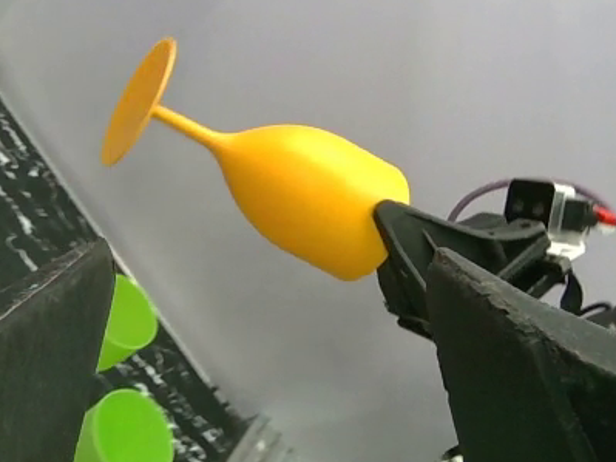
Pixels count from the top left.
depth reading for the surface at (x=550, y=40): 67.8 centimetres
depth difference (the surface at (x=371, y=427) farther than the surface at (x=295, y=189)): 55.6 centimetres
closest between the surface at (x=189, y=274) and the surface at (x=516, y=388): the surface at (x=516, y=388)
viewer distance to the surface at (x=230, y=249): 87.9 centimetres
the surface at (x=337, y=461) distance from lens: 93.1 centimetres
